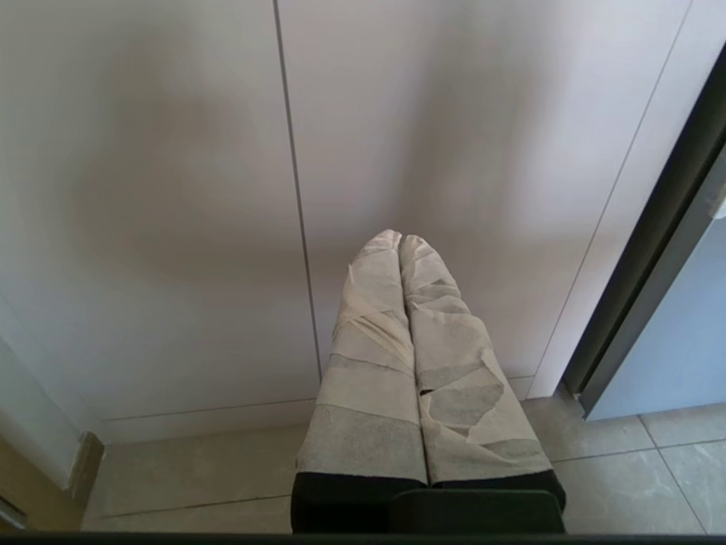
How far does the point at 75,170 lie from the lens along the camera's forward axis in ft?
1.919

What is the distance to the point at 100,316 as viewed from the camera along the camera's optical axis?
29.82 inches

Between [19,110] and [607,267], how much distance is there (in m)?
0.873

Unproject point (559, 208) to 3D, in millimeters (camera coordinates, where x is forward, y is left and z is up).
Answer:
(749, -290, 96)

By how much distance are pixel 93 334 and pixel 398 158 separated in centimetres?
55.6

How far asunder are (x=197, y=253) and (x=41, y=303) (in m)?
0.250

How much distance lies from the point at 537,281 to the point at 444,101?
1.308 feet

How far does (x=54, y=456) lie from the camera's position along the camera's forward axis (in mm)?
868

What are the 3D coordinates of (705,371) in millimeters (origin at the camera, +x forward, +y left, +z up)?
(1000, -681, -196)

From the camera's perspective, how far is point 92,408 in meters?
0.923

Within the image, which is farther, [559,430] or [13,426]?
[559,430]

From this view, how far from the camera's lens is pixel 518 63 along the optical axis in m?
0.578

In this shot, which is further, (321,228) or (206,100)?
(321,228)

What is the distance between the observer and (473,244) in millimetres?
778

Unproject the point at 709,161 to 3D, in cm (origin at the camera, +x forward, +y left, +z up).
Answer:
(69.1, -47.4, 15.2)

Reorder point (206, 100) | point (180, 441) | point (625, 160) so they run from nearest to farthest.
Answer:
1. point (206, 100)
2. point (625, 160)
3. point (180, 441)

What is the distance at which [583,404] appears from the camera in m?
1.091

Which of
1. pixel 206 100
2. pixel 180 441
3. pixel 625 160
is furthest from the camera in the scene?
pixel 180 441

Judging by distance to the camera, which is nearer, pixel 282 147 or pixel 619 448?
pixel 282 147

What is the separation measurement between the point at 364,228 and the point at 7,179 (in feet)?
1.467

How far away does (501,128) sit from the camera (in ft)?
2.090

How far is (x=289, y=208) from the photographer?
0.678 meters

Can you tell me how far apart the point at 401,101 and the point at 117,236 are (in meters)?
0.412
